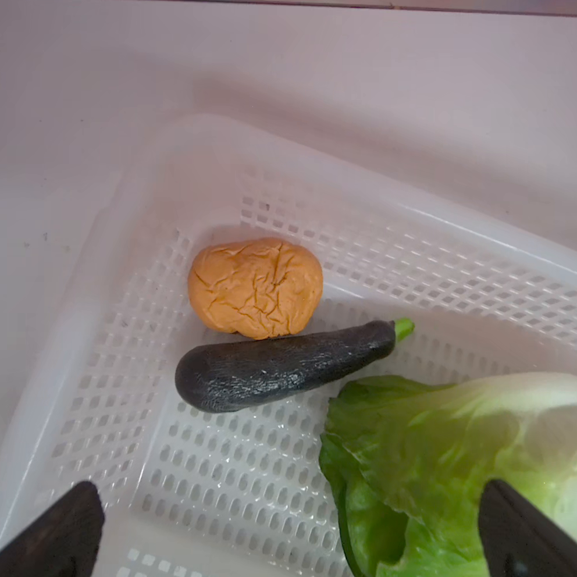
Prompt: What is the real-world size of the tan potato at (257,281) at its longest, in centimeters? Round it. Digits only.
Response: 8

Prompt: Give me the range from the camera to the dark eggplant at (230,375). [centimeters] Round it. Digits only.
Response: 24

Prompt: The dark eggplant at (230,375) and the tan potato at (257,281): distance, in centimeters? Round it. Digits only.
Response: 6

